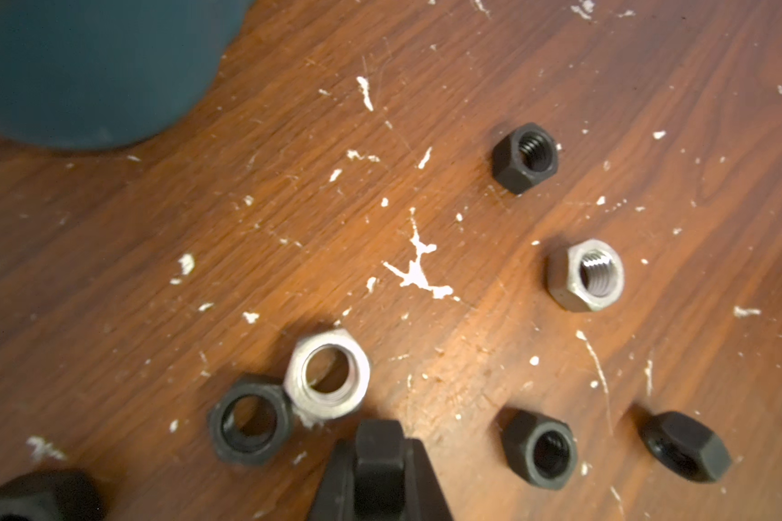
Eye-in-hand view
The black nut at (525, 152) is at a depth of 4.7 inches.
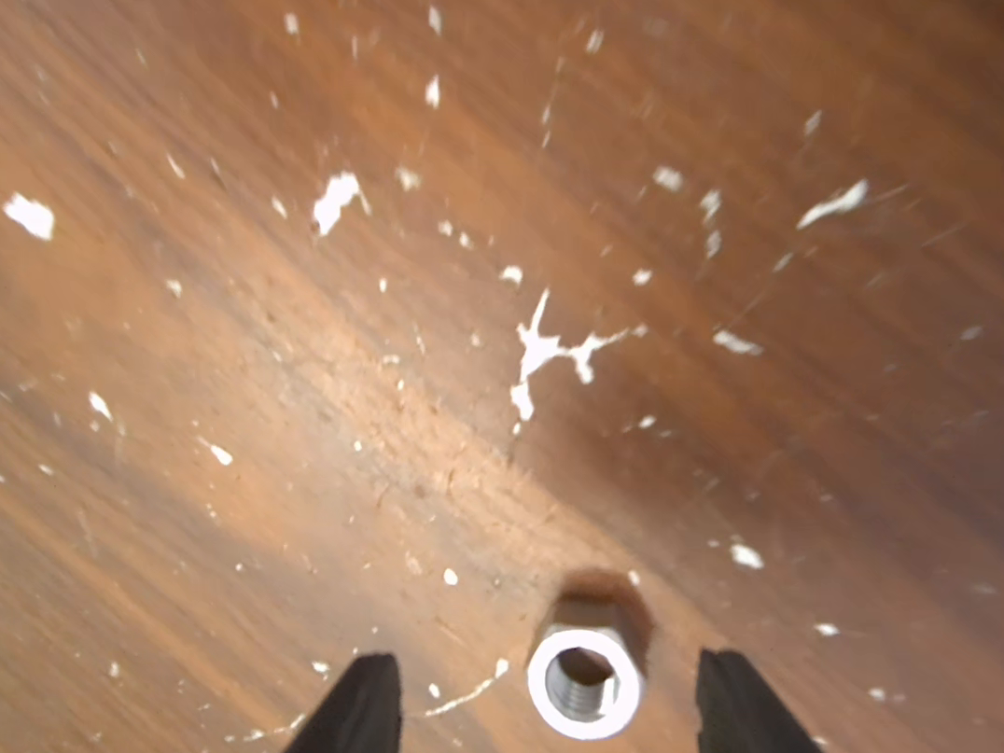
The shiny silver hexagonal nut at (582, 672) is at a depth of 5.6 inches.
